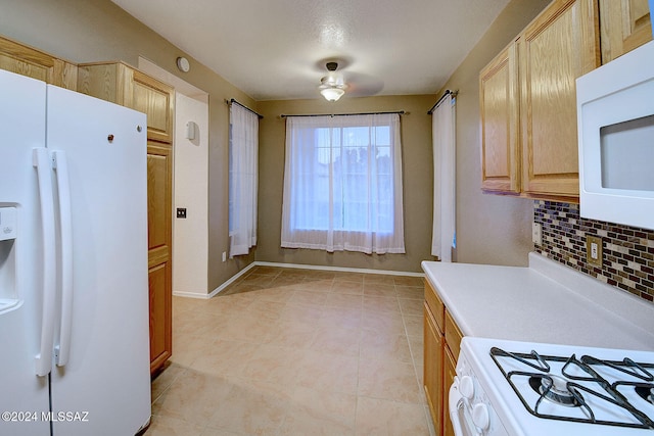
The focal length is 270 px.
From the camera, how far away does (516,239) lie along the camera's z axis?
6.18ft

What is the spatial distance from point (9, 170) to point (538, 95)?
1997 mm

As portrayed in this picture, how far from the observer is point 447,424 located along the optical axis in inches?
46.8

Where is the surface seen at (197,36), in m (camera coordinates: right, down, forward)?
(-1.18, -1.67, 2.47)

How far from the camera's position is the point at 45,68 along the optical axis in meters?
1.51

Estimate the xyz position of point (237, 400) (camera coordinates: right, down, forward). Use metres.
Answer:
(-0.57, 1.17, 1.73)

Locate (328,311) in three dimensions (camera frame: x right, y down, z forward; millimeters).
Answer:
(17, 1037, 2980)

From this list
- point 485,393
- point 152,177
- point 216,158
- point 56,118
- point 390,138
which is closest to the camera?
point 485,393

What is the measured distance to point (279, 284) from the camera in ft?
12.4

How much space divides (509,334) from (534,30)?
1.27 metres

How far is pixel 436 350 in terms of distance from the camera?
139 cm

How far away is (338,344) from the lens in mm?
2373

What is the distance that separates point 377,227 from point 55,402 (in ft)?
11.7

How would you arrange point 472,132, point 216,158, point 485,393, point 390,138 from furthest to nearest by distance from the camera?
1. point 390,138
2. point 216,158
3. point 472,132
4. point 485,393

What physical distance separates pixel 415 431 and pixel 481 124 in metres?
1.85

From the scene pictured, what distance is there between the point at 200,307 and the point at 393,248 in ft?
8.90

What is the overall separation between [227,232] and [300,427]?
265 centimetres

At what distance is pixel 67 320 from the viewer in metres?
1.04

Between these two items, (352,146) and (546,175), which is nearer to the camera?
(546,175)

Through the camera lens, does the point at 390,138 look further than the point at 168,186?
Yes

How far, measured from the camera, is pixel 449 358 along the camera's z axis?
3.92 ft

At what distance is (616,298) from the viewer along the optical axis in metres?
1.09

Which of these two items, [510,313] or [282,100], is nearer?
[510,313]
